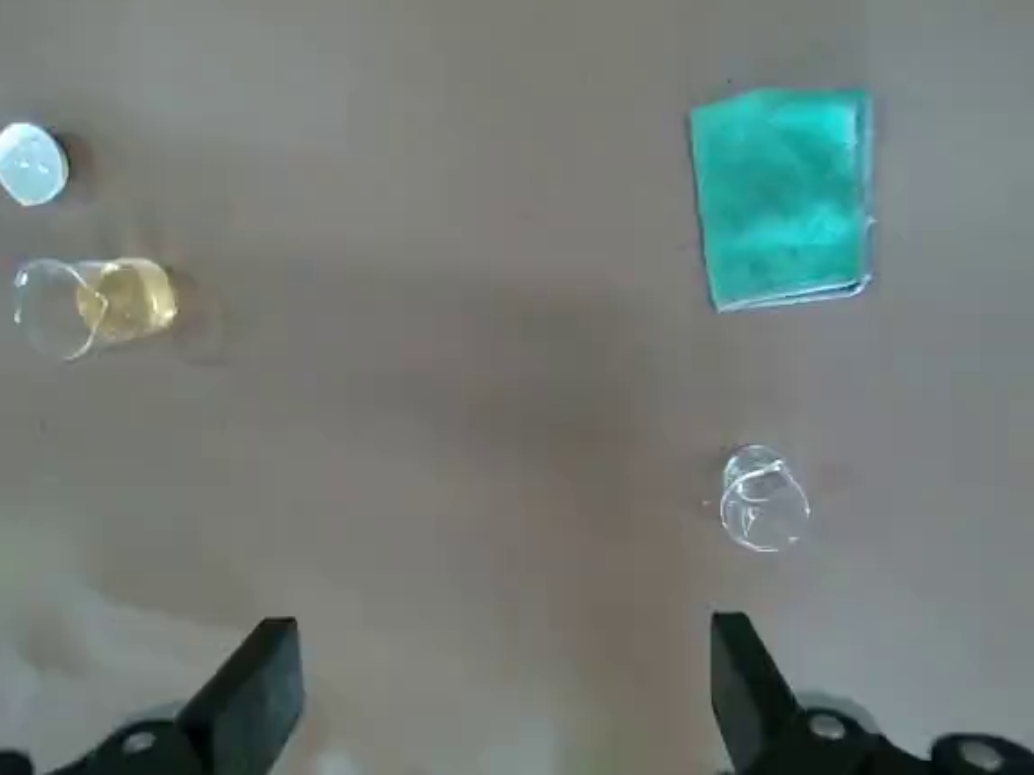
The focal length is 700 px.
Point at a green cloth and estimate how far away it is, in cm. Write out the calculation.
Location: (782, 200)
Endpoints: (775, 89), (800, 302)
Size in pixels = sqrt((800 - 775)^2 + (302 - 89)^2) = 214 px
True size ≈ 14.8 cm
Distance from the camera = focal length * true size / size in pixels = 700 * 14.8 / 214 = 48.4 cm
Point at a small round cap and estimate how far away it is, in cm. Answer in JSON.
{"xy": [31, 164], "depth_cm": 60.6}
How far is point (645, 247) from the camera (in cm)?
52.9
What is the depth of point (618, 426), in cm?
56.4
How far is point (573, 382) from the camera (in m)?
0.565
